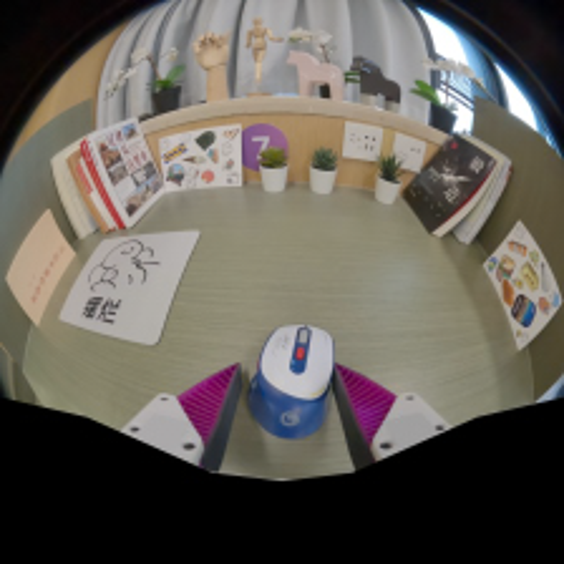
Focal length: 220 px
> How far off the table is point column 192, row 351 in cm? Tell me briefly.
Its height is 0.0 centimetres.
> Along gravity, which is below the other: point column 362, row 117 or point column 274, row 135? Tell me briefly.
It's point column 274, row 135.
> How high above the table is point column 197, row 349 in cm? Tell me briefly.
It's 0.0 centimetres up.
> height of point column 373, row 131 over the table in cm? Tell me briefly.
Its height is 15.3 centimetres.
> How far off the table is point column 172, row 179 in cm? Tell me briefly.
Its height is 3.1 centimetres.
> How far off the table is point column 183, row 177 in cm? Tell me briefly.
It's 3.3 centimetres up.
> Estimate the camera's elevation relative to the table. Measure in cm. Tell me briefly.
It's 21.0 centimetres up.
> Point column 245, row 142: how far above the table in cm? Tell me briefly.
Its height is 10.3 centimetres.
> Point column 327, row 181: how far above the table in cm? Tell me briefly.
It's 3.1 centimetres up.
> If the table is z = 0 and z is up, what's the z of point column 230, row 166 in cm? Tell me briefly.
Its height is 4.9 centimetres.
